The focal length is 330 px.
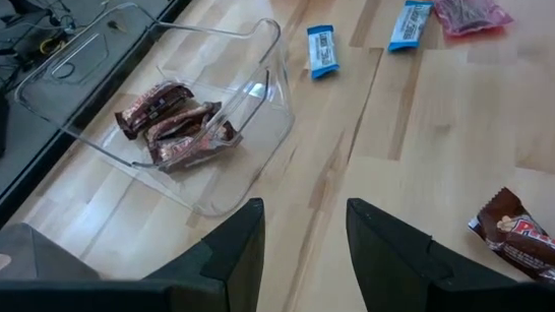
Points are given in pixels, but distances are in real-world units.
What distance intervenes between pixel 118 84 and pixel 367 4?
372 millimetres

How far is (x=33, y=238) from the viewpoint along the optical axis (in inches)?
9.60

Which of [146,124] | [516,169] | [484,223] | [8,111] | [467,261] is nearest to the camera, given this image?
[467,261]

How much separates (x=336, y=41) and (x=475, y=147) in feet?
0.701

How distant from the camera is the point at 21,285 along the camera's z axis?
3.5 centimetres

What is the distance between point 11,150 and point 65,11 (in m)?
1.723

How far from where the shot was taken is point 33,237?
0.245 m

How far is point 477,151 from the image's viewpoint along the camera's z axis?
280mm

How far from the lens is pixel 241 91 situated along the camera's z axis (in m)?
0.247

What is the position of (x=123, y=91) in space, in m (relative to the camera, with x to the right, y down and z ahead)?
(-0.224, -0.093, 0.475)

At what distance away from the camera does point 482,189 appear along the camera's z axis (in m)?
0.260

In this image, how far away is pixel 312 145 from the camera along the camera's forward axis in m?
0.329

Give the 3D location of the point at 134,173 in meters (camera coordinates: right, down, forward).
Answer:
(-0.162, 0.020, 0.373)

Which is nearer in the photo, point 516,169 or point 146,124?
point 516,169

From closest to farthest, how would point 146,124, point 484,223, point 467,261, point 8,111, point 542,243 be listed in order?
point 467,261 → point 542,243 → point 484,223 → point 146,124 → point 8,111

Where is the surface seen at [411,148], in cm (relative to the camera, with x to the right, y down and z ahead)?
(12.1, -0.6, 29.8)

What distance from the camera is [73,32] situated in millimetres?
2869

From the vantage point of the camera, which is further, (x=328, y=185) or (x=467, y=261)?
(x=328, y=185)

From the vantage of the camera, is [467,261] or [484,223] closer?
[467,261]

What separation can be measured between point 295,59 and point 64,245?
33.3 centimetres

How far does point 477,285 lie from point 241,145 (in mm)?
308

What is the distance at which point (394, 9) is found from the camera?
1.385 ft

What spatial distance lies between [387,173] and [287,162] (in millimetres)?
95
